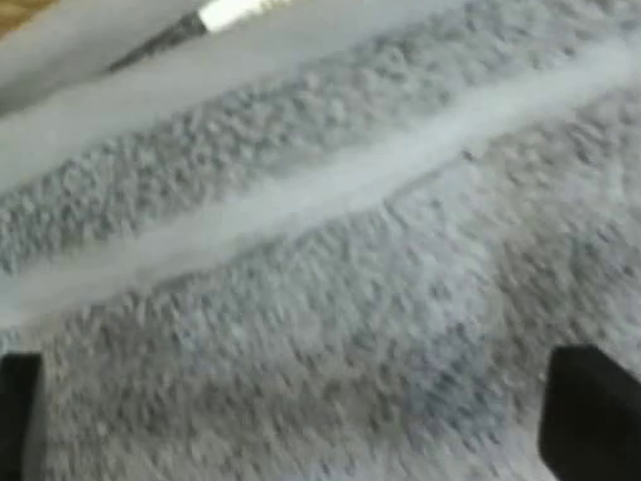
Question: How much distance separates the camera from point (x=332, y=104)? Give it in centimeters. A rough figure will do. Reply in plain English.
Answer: Judging by eye, point (x=332, y=104) is 17 cm from the camera.

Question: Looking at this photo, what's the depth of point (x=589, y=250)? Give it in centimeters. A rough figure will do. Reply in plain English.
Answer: The distance from the camera to point (x=589, y=250) is 18 cm.

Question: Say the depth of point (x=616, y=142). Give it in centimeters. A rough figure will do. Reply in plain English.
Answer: Point (x=616, y=142) has a depth from the camera of 18 cm.

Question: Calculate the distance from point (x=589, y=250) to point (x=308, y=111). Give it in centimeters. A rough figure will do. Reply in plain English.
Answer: A string stretched from point (x=589, y=250) to point (x=308, y=111) would measure 6 cm.

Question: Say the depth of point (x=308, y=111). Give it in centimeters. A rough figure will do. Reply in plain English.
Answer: The distance from the camera to point (x=308, y=111) comes out to 17 cm.

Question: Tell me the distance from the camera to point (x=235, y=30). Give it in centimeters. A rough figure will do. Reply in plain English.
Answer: The picture puts point (x=235, y=30) at a depth of 16 cm.

